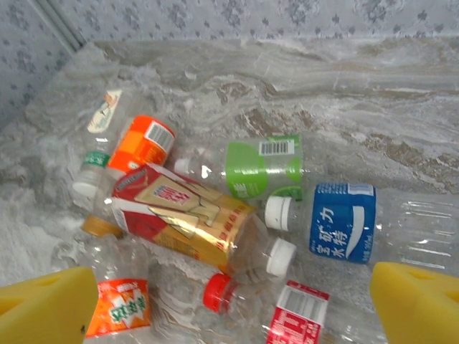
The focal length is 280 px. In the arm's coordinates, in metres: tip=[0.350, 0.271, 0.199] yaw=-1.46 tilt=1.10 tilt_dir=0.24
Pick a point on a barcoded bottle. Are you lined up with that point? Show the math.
Barcoded bottle: at (349, 223)
Where the gripper would land if lowered straight down: (278, 328)
Offset right in the image ≈ 0.062 m
Offset up in the image ≈ 0.067 m
Image right, in the arm's axes = (cos(yaw), sin(yaw)) = (cos(-1.46), sin(-1.46)) = (0.111, -0.994)
Image up, in the arm's axes = (-sin(yaw), cos(yaw)) = (0.994, 0.111)
Move = offset right · image right + offset up · image up = 0.062 · (0.111, -0.994) + 0.067 · (0.994, 0.111) = (0.073, -0.054) m
Goal = tip + move = (0.350, 0.271) + (0.073, -0.054) = (0.423, 0.217) m
Length of the move = √(0.073² + (-0.054)²) = 0.091 m
Lined up (within 0.02 m)? 0.091 ≥ 0.02, so no
